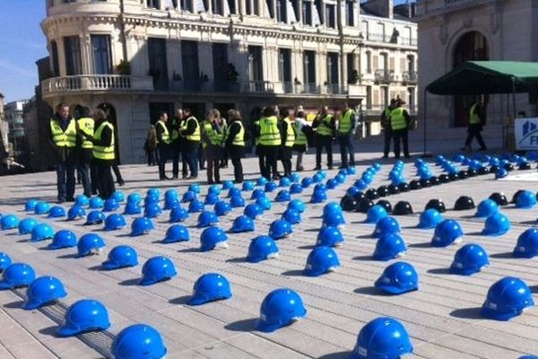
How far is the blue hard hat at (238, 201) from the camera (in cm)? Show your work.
Edges: (229, 201), (245, 201)
True size ≈ 28.5 cm
Size in the image = 245 - 229 = 16 px
Focal length ≈ 570 px
Depth = focal length * true size / size in the image = 570 * 28.5 / 16 = 1015.3 cm
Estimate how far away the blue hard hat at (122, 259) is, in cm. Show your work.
Edges: (101, 264), (138, 258)
True size ≈ 41.0 cm
Size in the image = sqrt((138 - 101)^2 + (264 - 258)^2) = 37 px
Depth = focal length * true size / size in the image = 570 * 41.0 / 37 = 631.6 cm
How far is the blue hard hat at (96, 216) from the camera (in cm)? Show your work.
Edges: (86, 217), (105, 217)
True size ≈ 32.1 cm
Size in the image = 105 - 86 = 19 px
Depth = focal length * true size / size in the image = 570 * 32.1 / 19 = 963.0 cm
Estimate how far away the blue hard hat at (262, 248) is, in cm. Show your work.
Edges: (248, 248), (278, 249)
True size ≈ 33.5 cm
Size in the image = sqrt((278 - 248)^2 + (249 - 248)^2) = 30 px
Depth = focal length * true size / size in the image = 570 * 33.5 / 30 = 636.5 cm
